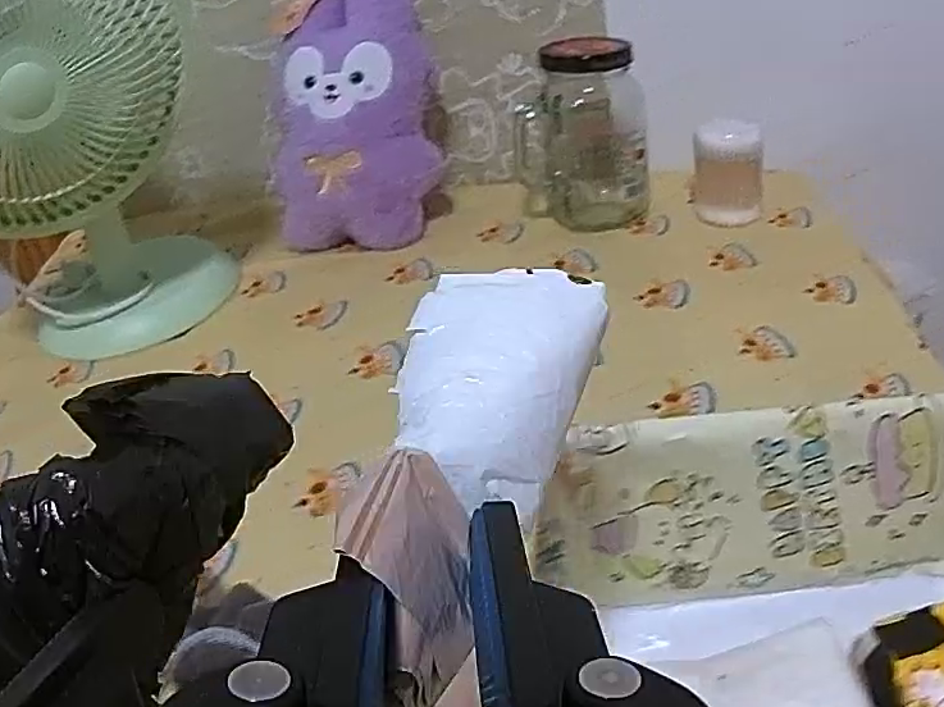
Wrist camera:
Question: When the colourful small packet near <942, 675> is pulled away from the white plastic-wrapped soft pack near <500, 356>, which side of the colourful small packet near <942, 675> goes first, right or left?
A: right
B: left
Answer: A

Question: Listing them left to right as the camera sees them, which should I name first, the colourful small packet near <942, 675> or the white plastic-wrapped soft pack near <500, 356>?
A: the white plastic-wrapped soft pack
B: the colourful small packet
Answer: A

